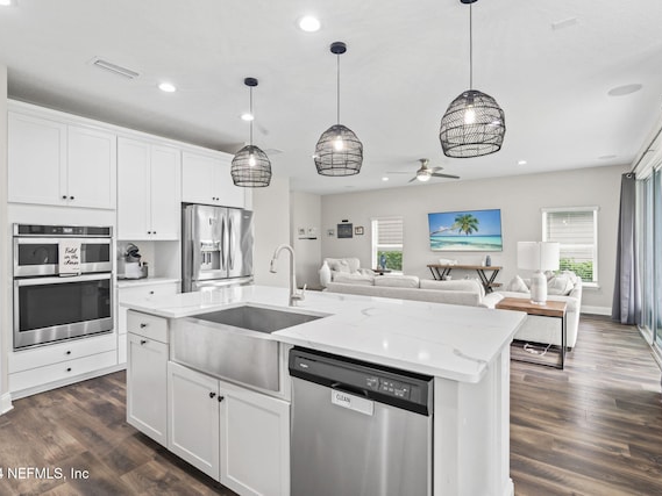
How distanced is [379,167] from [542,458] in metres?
5.21

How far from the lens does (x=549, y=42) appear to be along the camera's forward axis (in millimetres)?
2481

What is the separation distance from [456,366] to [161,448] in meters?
2.05

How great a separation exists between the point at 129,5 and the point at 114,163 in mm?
1925

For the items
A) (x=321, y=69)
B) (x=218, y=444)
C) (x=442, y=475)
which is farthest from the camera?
(x=321, y=69)

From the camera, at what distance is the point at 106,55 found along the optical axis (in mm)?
2663

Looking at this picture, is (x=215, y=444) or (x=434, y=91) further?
(x=434, y=91)

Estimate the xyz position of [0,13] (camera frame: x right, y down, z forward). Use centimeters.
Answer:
(-197, -140, 219)

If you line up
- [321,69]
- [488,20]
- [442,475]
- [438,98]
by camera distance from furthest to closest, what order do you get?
[438,98]
[321,69]
[488,20]
[442,475]

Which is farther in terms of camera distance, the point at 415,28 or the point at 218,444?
the point at 415,28

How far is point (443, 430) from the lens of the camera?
1.18 meters

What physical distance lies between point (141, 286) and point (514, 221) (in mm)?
6840

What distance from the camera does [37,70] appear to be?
2.90m

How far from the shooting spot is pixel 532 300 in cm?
432

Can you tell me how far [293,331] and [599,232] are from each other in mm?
7158

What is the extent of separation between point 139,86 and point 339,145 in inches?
83.3

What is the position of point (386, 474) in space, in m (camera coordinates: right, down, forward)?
(0.20, 0.79, 1.27)

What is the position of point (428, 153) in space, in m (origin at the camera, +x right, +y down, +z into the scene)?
(1.52, -1.47, 5.67)

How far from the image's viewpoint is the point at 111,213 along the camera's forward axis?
3628mm

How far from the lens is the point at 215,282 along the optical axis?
4405 millimetres

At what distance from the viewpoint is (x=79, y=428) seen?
255cm

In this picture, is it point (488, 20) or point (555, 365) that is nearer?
point (488, 20)

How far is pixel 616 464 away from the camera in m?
2.12
